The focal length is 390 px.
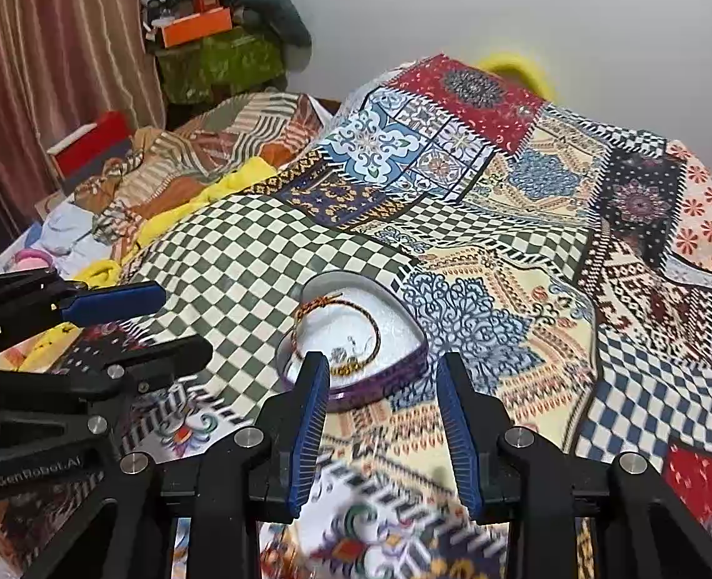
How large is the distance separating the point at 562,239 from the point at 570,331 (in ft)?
0.428

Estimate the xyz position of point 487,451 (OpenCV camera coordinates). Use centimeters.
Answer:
(2.8, 3.6, 7.7)

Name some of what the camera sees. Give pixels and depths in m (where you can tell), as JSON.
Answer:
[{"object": "quilt", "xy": [628, 356], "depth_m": 0.256}, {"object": "box", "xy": [386, 388], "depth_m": 0.249}, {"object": "cluttered green stand", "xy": [215, 63], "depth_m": 1.261}, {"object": "striped curtain", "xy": [15, 12]}]

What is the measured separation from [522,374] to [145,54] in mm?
1892

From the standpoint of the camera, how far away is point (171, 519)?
67mm

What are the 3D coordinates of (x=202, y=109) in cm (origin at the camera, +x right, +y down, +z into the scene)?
(-67.7, -76.7, 144.8)

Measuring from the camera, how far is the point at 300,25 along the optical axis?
4.437 feet

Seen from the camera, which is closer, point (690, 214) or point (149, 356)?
point (149, 356)

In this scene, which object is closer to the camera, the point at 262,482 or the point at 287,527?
the point at 262,482

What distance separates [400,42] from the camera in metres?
1.262

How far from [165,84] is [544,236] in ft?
5.804

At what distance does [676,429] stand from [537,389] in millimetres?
140

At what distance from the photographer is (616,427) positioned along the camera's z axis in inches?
8.34

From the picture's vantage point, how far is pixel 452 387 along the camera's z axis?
102 mm

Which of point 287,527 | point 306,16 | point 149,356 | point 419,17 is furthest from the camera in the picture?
point 306,16

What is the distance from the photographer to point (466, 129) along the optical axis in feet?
1.766

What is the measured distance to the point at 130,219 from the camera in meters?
0.704

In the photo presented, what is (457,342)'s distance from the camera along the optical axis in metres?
0.281
